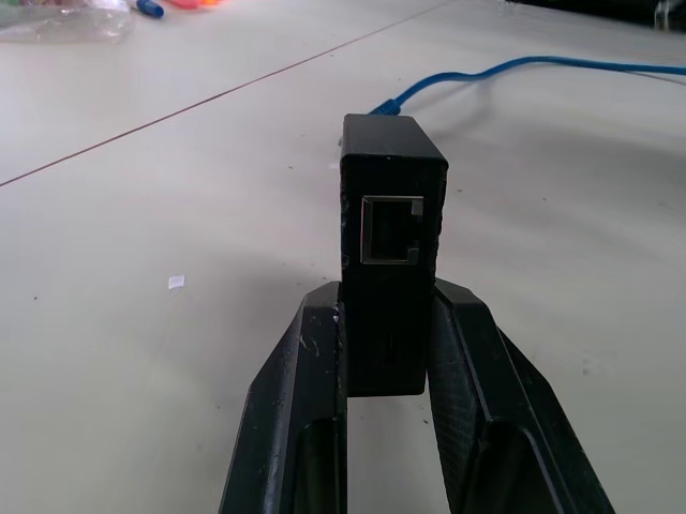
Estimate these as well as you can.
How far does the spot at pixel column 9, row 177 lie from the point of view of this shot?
17.4 centimetres.

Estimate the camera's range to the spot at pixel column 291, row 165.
18.8 centimetres.

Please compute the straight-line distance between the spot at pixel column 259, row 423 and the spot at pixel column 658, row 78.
38.9 centimetres.

